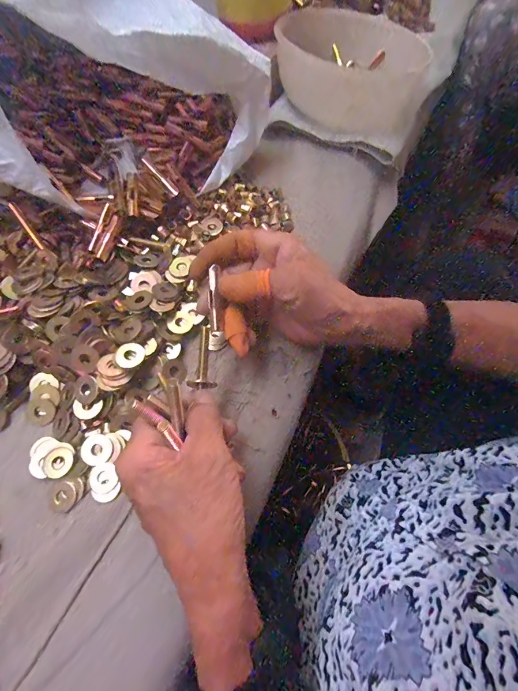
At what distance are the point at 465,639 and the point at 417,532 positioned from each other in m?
0.08

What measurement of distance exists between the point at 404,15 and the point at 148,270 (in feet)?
1.74

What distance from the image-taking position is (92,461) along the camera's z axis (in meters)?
0.23

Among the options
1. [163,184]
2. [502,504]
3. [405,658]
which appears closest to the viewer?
[405,658]

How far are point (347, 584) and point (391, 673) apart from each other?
6.1 centimetres

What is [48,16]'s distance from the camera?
223 mm

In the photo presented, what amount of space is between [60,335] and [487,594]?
1.006 ft

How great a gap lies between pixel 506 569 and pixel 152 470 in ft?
0.61

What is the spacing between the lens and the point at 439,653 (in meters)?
0.17

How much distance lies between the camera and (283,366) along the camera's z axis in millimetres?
277

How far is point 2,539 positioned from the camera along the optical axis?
0.22 m

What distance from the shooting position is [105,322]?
25.8 cm

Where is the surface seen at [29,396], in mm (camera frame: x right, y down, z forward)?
(-179, 40, 256)

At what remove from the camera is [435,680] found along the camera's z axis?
0.16m

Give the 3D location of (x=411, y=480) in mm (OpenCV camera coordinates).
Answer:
(136, 120, 294)

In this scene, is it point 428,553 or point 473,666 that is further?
point 428,553

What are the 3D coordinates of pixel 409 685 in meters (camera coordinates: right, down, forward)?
(0.074, 0.168, 0.163)

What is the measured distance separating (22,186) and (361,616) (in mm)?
391

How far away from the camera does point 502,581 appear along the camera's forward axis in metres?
0.16

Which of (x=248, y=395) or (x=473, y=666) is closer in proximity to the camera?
(x=473, y=666)

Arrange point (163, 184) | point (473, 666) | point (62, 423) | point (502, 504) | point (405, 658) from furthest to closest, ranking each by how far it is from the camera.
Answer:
point (163, 184) > point (62, 423) > point (502, 504) > point (405, 658) > point (473, 666)

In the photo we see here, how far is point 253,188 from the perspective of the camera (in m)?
0.34

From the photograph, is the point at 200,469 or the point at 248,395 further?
the point at 248,395
